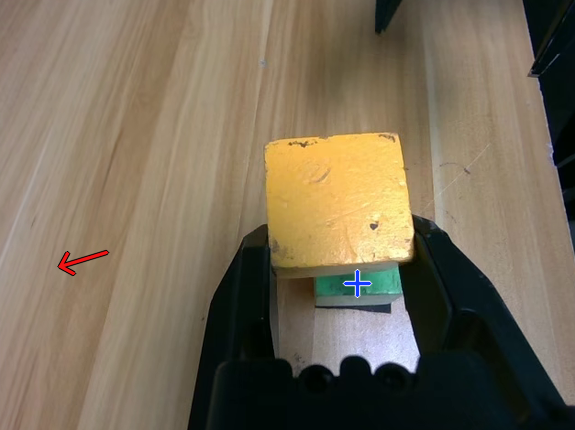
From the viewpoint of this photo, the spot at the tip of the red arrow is 252 millimeters away.
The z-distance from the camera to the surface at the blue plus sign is 163 millimeters.
